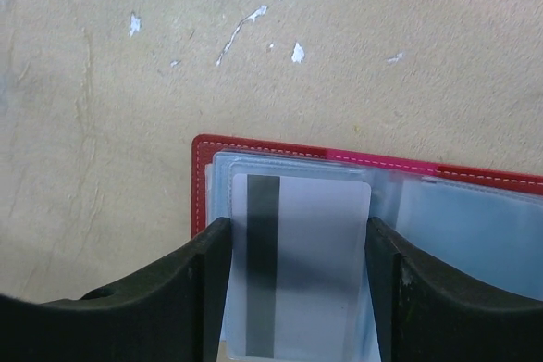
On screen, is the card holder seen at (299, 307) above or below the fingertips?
Below

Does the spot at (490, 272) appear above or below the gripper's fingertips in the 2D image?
Below

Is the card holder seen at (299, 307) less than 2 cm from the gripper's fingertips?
No

